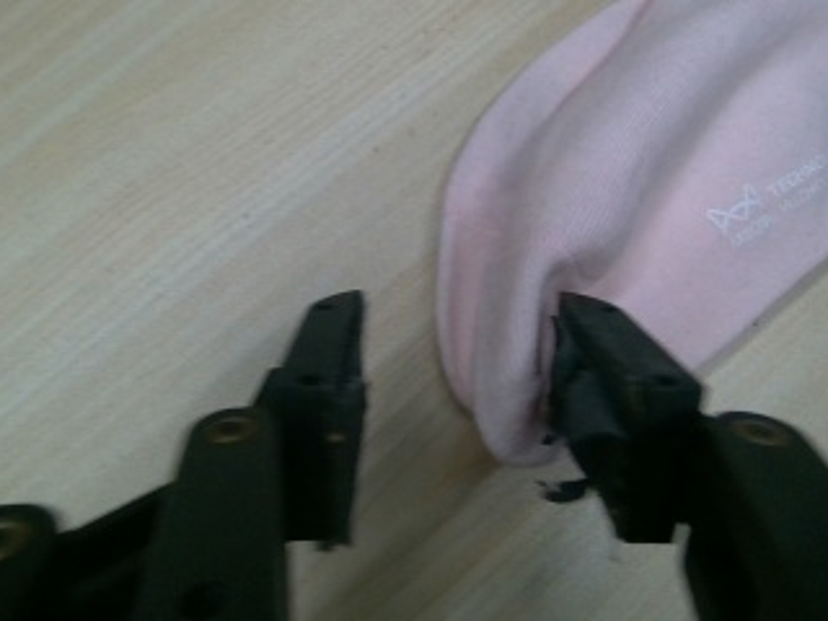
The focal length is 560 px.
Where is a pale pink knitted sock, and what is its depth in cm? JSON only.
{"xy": [718, 128], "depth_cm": 12.0}
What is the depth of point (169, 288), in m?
0.12
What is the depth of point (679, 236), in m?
0.10
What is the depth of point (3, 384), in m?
0.12
